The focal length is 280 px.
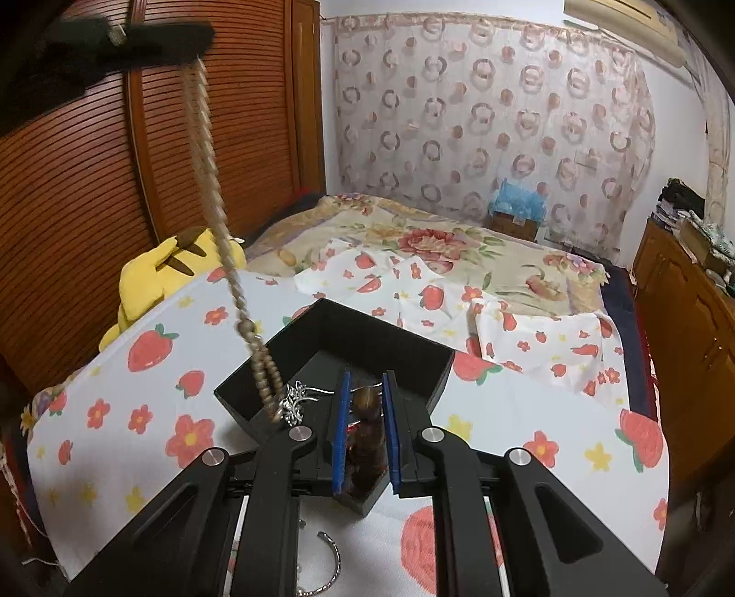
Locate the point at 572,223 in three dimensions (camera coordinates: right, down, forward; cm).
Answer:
(137.3, -57.3, 145.3)

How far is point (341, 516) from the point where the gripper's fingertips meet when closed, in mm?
111

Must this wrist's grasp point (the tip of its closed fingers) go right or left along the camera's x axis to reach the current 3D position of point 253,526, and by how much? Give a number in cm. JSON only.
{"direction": "left", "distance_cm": 2.5}

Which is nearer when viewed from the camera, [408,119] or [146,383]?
[146,383]

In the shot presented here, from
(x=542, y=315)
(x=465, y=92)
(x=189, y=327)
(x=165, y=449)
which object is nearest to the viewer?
(x=165, y=449)

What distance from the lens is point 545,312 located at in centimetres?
73.2

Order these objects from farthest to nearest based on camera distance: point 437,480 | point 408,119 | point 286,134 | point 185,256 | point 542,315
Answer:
point 408,119 > point 286,134 > point 542,315 > point 185,256 > point 437,480

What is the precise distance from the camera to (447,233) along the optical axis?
113.8 cm

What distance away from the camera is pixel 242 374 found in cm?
19.4

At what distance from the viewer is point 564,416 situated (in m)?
0.200

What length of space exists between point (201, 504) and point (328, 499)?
5.92 inches

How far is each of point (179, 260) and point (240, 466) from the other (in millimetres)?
699

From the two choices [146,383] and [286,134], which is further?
[286,134]

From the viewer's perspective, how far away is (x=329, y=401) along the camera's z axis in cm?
10.0

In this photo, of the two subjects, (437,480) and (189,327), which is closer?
(437,480)

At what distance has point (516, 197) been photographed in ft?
5.144

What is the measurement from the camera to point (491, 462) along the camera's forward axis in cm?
6.9

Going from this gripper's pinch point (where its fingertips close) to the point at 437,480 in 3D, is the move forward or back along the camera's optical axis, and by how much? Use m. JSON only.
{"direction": "back", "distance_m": 0.065}

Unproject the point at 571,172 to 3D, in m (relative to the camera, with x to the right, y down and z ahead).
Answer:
(1.313, -0.876, 1.295)

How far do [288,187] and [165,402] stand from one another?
117.3 centimetres

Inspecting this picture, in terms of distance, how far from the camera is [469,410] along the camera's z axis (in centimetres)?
22.0

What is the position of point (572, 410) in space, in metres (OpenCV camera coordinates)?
(0.195, 0.095, 0.203)

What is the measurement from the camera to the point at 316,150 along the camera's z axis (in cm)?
189.8

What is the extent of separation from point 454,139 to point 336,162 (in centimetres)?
97.4

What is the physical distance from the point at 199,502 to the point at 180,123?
1.010 metres

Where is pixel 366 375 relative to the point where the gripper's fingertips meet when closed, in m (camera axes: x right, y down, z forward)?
(-0.001, 0.023, 0.125)

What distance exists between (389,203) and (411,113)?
897mm
